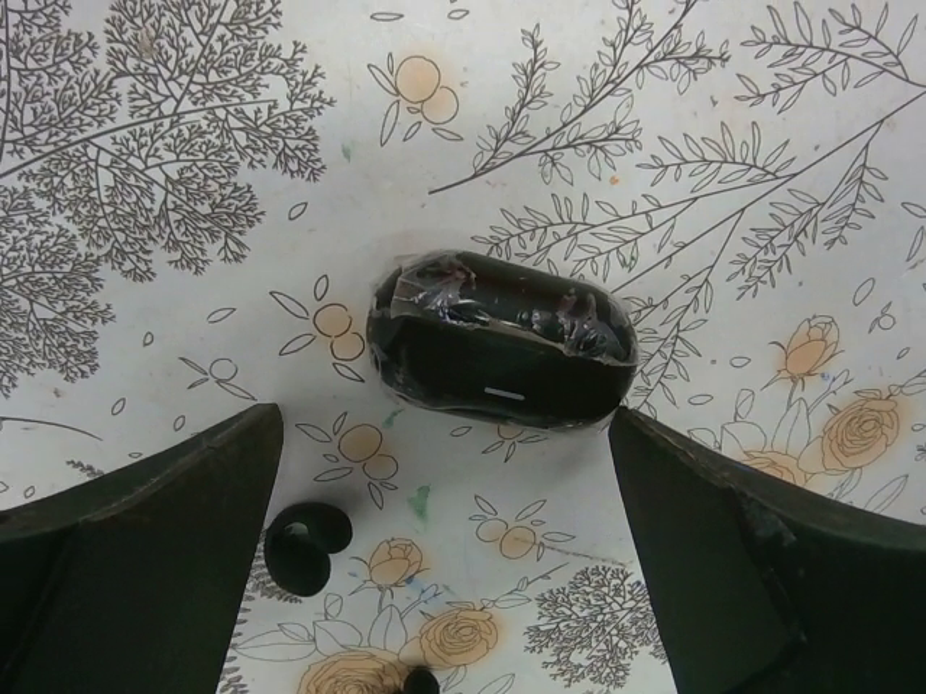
Would you say the black charging case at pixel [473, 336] is less than 20 mm from the gripper's fingertips? True or false?
False
Does the black earbud at pixel [310, 531] lie on the left-hand or right-hand side of the gripper?
Left
Say the depth of the black earbud at pixel [310, 531]. Give it in millimeters.
Roughly 159 mm
